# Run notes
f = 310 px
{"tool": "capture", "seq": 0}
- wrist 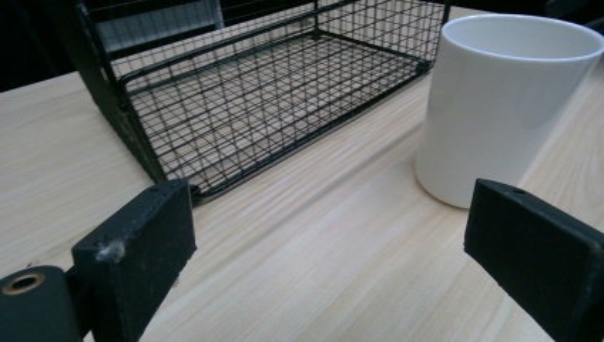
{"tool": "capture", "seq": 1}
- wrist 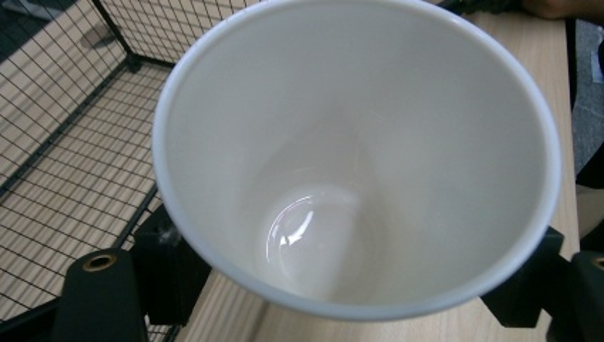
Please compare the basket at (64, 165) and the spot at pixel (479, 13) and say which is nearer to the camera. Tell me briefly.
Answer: Closer: the basket at (64, 165)
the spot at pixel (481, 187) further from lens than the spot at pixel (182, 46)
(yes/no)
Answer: no
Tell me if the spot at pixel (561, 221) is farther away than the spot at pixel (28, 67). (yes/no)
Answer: no
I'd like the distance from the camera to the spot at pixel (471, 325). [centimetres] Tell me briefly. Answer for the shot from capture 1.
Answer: Around 20.0 centimeters.
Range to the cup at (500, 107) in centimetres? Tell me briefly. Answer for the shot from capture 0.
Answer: Close to 15.0 centimeters.
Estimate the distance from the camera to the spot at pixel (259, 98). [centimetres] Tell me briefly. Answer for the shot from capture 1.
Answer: Roughly 7.3 centimeters.
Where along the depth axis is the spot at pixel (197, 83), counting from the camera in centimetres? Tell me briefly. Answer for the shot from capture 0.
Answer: About 35.8 centimeters from the camera.
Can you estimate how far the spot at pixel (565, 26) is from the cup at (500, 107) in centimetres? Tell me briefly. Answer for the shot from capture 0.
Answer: Roughly 6.7 centimeters.
